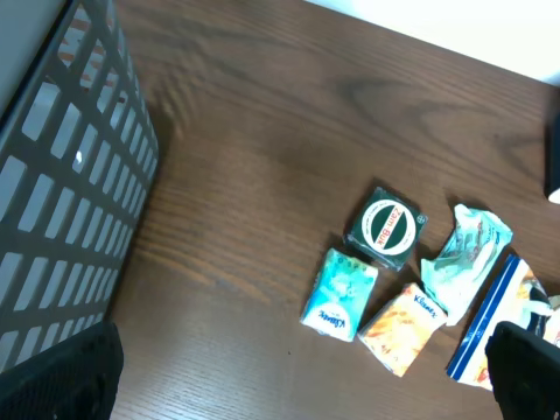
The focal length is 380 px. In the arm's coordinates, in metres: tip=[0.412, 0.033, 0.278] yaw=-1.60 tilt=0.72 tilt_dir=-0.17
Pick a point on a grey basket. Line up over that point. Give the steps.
Grey basket: pixel (19, 211)
Where the gripper would land: (263, 319)
Offset right in the image ≈ -0.111 m
Offset up in the image ≈ 0.047 m
Image right, in the arm's axes = (cos(yaw), sin(yaw)) = (cos(-1.60), sin(-1.60)) = (-0.029, -1.000)
Image up, in the arm's axes = (-sin(yaw), cos(yaw)) = (1.000, -0.029)
Move = offset right × image right + offset up × image up = -0.111 × (-0.029, -1.000) + 0.047 × (1.000, -0.029) = (0.050, 0.110) m
Goal = tip + move = (0.412, 0.033) + (0.050, 0.110) = (0.462, 0.143) m
Distance to move = √(0.050² + 0.110²) = 0.121 m
Lined up already (within 0.02 m)? 0.121 ≥ 0.02, so no
